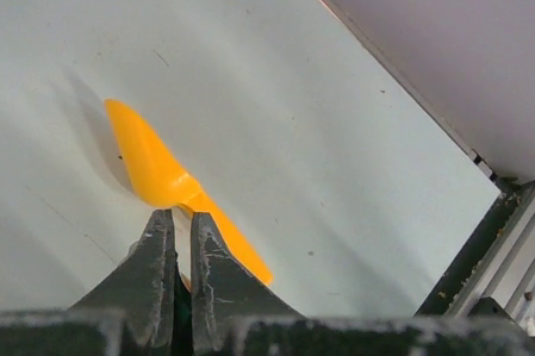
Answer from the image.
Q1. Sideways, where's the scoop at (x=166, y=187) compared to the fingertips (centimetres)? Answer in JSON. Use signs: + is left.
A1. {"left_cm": 2.2}

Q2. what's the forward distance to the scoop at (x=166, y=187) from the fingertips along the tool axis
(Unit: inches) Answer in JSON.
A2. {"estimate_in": 7.8}

